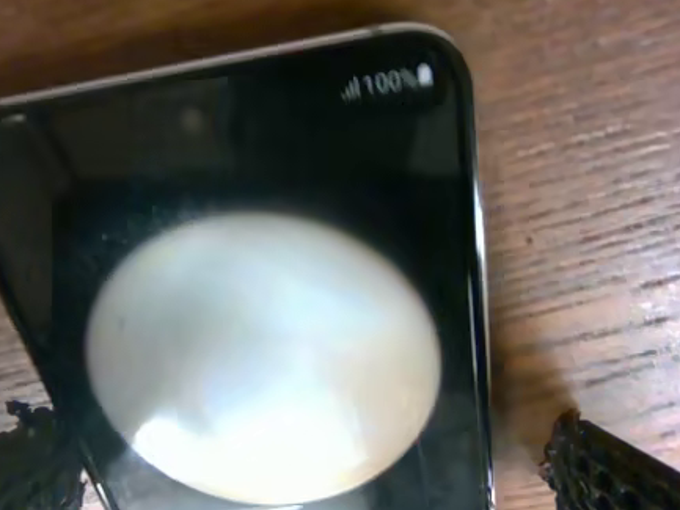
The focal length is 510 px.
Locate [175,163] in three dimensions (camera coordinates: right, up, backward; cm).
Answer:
(-2.2, 1.2, -6.7)

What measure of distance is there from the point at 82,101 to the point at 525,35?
0.189 feet

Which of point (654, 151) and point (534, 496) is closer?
point (654, 151)

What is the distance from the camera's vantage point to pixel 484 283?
0.08 meters

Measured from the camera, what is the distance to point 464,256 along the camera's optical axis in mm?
74

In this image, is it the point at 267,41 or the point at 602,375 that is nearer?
the point at 267,41

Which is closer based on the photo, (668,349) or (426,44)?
(426,44)

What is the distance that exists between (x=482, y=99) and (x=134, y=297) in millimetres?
57

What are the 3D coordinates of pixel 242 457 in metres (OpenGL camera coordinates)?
(-0.016, -0.034, -0.084)

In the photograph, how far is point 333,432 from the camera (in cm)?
8.2

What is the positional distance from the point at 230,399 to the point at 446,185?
0.152ft

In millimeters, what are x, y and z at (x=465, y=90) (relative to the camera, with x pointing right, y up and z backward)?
(16, 21, -65)

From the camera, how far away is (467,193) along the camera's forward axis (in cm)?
7.0

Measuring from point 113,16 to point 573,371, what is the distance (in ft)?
0.29

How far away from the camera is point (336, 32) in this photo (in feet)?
0.22

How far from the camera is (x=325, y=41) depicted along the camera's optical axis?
0.206 feet

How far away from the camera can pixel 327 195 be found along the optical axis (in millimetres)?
69

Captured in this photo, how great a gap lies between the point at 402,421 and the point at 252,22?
0.208 feet

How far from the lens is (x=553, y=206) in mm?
76

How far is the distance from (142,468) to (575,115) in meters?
0.09

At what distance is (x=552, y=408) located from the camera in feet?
0.30
